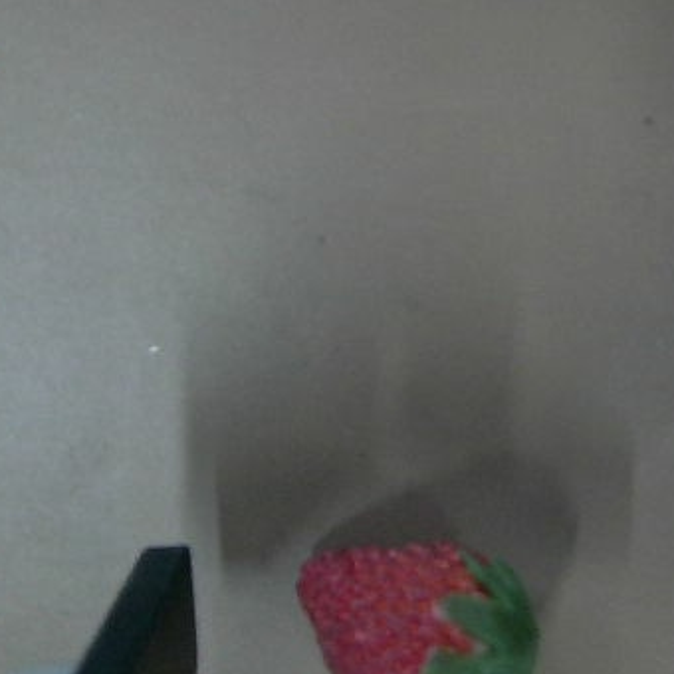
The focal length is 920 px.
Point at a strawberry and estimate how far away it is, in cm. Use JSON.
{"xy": [423, 623], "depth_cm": 13.9}
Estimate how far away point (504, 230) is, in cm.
15.0
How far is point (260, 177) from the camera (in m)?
0.148
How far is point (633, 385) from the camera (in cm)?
15.5
